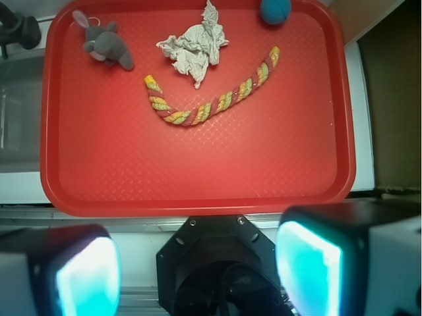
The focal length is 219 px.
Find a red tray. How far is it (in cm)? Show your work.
Position in the image: (198, 178)
Opposite edges: (42, 108), (351, 108)
Span in the image = 351 - 42 = 309 px
Actual span ≈ 40.5 cm
Distance from the camera = focal length × actual span / span in the image = 219 × 40.5 / 309 = 28.7 cm
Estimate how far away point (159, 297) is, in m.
0.25
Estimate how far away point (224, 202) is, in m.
0.27
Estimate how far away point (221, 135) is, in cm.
28.3
